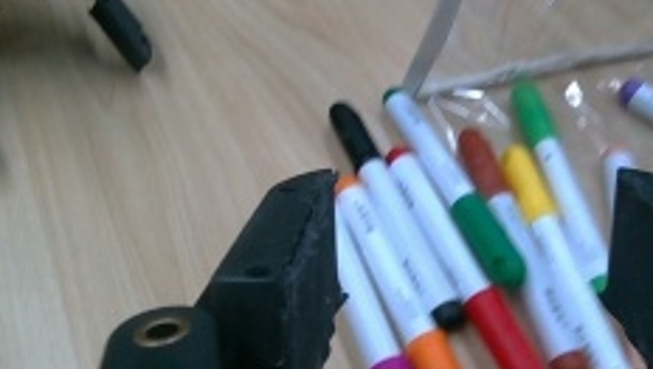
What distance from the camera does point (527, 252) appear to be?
0.863ft

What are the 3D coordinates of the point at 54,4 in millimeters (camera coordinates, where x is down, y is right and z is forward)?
(-110, -162, 398)

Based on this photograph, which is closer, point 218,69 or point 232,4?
point 218,69

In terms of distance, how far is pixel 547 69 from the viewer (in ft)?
1.162

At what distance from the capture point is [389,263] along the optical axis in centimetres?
26.2

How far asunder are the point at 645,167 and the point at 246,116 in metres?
0.217

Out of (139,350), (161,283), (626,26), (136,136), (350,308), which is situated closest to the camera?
(139,350)

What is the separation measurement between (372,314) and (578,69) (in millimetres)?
217

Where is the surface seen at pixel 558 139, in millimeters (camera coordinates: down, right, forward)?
(-23, 121, 304)

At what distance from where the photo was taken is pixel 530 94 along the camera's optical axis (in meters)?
0.324

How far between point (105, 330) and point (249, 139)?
115mm

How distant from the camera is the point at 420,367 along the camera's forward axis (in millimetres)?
234

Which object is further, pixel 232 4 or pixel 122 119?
pixel 232 4

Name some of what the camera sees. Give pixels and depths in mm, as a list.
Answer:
- markers (448,257): 262 mm

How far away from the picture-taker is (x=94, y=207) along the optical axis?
0.989 ft

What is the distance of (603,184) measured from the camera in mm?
304

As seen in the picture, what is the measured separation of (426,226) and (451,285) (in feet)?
0.103

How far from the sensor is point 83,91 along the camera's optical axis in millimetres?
350
